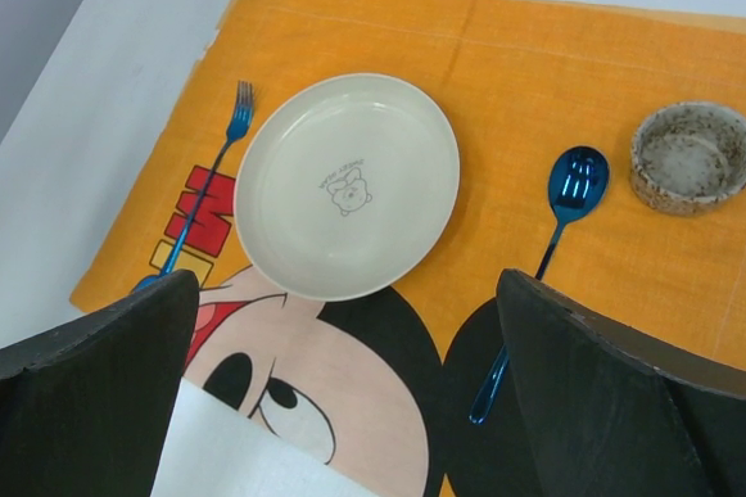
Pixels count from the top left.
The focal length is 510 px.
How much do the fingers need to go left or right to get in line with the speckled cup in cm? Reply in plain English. Maybe 23.9 cm right.
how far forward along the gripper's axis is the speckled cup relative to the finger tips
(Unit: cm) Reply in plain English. The speckled cup: 17.4 cm.
